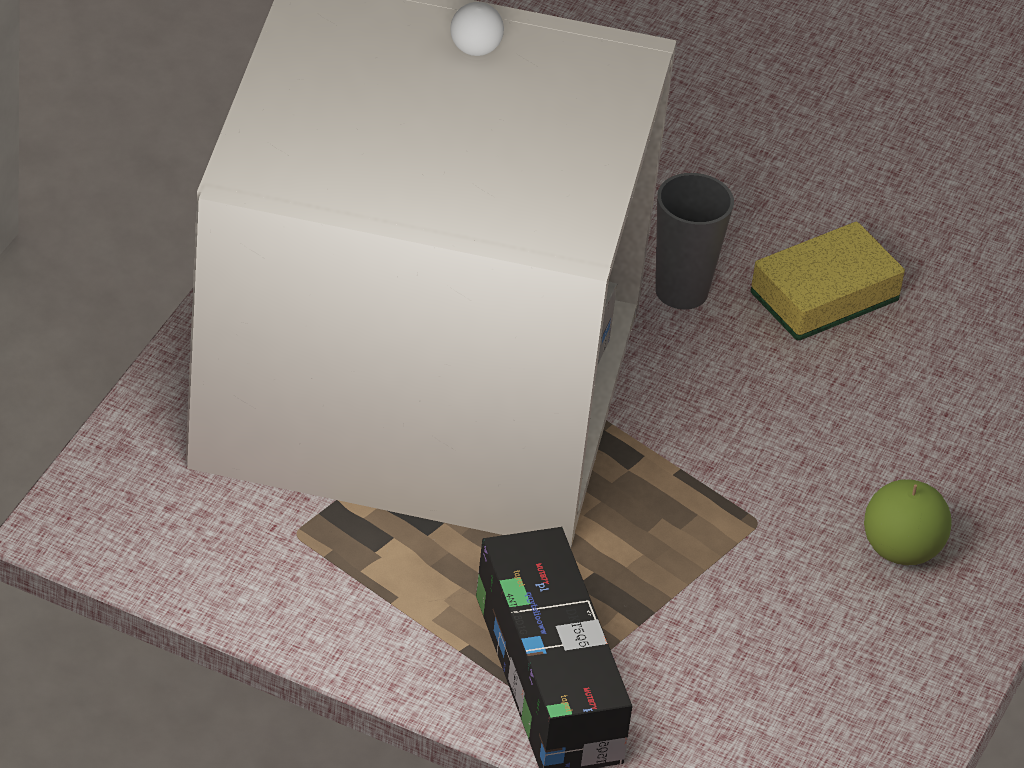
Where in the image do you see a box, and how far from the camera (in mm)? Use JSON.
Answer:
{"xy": [553, 650], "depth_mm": 3310}

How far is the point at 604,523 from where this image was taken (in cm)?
350.7

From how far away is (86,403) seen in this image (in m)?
4.837

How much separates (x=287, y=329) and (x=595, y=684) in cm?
37.4

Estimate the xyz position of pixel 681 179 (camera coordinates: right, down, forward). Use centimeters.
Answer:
(14.4, -17.3, 366.1)

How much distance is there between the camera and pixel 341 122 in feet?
11.104

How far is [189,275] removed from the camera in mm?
5001

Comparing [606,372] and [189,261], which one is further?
[189,261]

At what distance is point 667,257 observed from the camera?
3659 millimetres

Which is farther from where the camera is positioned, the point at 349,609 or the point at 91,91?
the point at 91,91

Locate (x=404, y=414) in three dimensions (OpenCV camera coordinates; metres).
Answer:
(-0.085, 0.024, 3.419)

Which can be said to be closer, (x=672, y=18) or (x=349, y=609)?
(x=349, y=609)

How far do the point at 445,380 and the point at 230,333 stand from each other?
0.571 feet

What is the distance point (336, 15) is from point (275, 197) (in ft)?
0.745

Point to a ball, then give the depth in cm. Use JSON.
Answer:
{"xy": [477, 28], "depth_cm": 342.5}

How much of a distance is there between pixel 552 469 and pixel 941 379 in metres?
0.414

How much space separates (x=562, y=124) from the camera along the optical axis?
340.5cm

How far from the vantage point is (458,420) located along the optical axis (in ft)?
11.190

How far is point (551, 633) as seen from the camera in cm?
332.2
